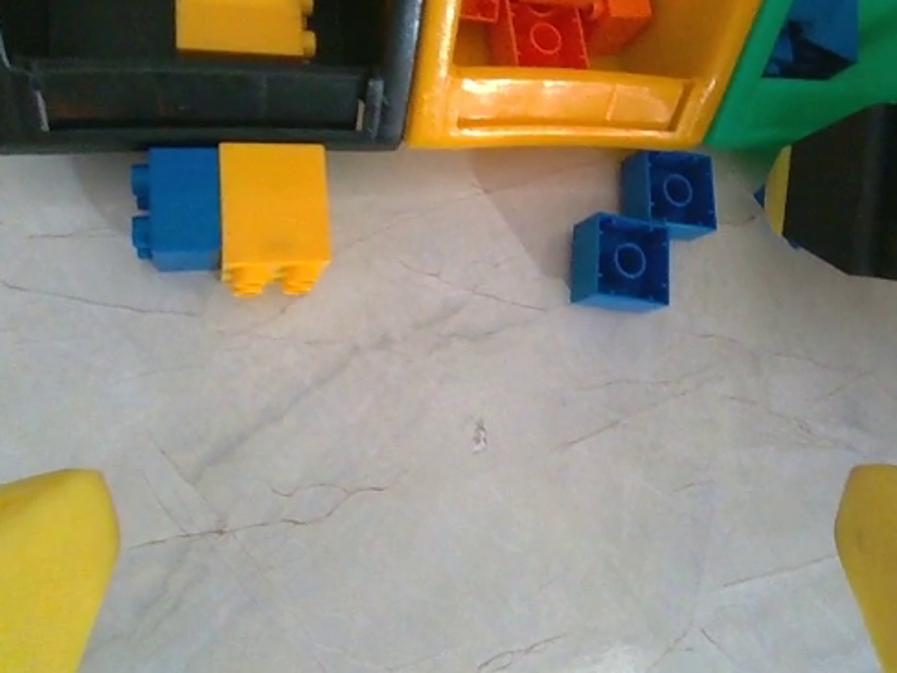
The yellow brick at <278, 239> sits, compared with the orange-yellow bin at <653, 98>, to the left in the photo.
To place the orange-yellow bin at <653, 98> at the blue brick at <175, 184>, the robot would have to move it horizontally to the left in the image.
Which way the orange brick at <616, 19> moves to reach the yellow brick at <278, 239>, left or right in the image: left.
